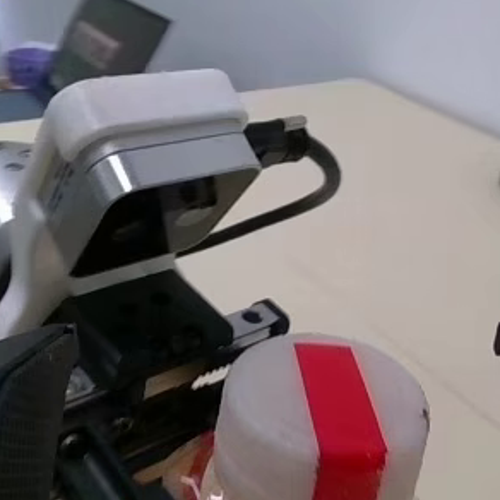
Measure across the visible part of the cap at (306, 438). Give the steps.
Physical size ≈ 3.6 cm
Endpoints: (219, 422), (421, 460)
Apparent size = sqrt((421 - 219)^2 + (460 - 422)^2) = 206 px
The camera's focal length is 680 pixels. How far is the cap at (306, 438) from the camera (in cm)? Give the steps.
Distance = focal length * physical size / apparent size = 680 * 3.6 / 206 = 11.9 cm
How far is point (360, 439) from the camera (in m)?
0.11
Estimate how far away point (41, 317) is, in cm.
19.4
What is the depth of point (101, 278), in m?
0.20
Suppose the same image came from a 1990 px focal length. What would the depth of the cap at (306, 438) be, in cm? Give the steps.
Distance = focal length * physical size / apparent size = 1990 * 3.6 / 206 = 34.8 cm
